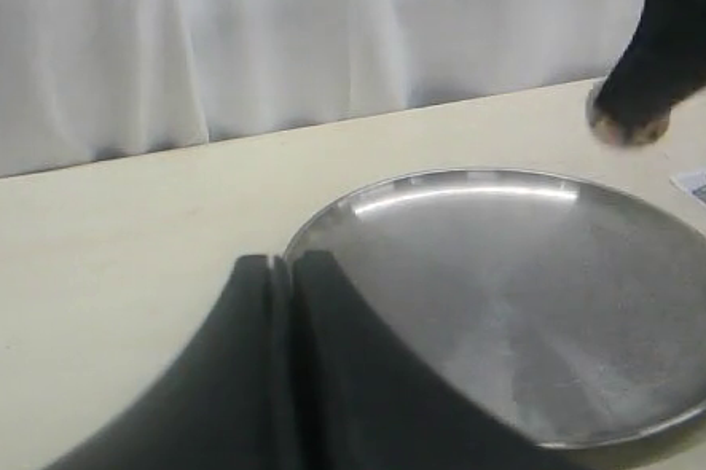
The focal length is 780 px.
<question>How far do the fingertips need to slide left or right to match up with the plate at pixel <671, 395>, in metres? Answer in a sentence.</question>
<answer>To be in line with the plate at pixel <671, 395>, the fingertips should slide 0.180 m to the right.</answer>
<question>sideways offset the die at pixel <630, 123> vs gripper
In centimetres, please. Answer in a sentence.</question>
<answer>Lining my fingers up with the die at pixel <630, 123> takes a sideways move of 16.0 cm to the right.</answer>
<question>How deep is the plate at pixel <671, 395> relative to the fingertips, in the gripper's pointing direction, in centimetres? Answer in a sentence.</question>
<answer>The remaining forward travel before the fingers are even with the plate at pixel <671, 395> is 20.4 cm.</answer>
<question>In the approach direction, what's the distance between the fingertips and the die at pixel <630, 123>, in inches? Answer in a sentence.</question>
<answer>In the pointing direction, the distance still to close between the jaws and the die at pixel <630, 123> is 9.8 in.</answer>
